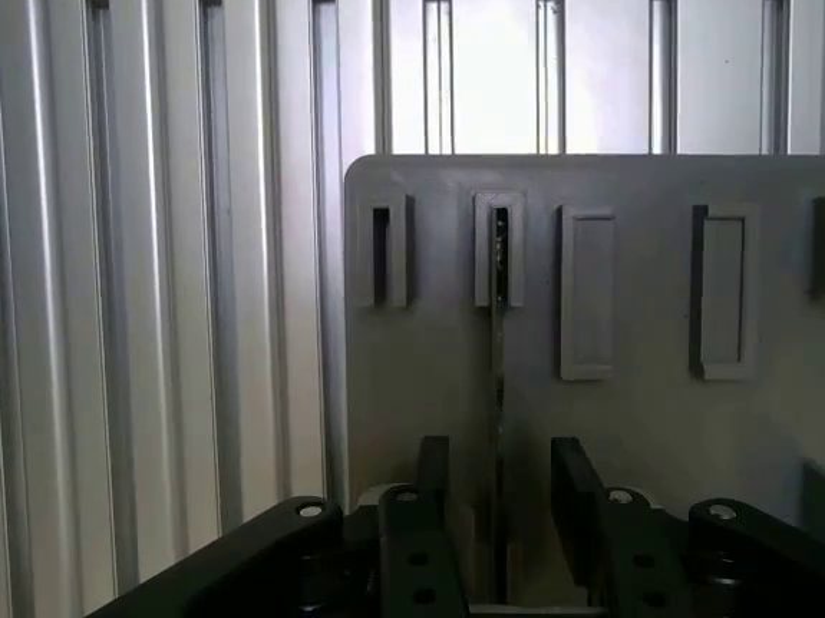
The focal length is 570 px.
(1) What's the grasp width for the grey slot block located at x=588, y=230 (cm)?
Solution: about 2 cm
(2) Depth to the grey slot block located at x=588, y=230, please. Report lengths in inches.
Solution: about 7 in
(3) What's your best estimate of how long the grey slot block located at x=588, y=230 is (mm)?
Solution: about 56 mm
